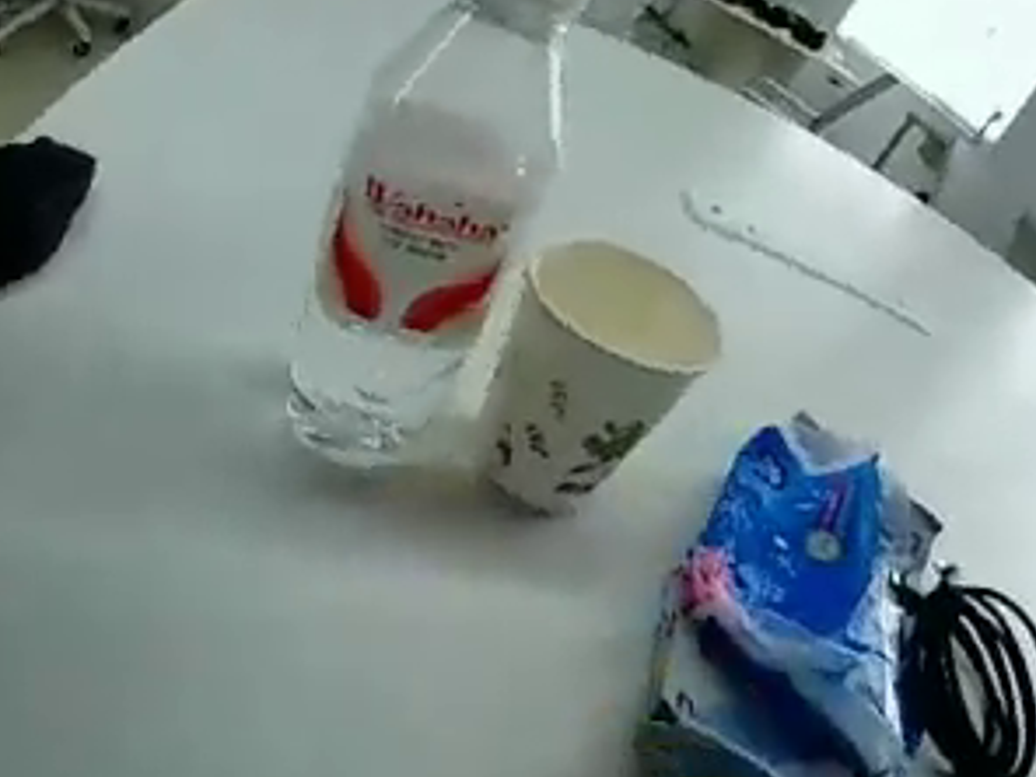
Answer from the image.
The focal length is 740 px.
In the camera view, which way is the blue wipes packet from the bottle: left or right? right
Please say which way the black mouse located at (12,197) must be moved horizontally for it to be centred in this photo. right
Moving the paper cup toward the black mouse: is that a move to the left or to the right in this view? left
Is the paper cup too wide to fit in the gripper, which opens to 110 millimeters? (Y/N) N
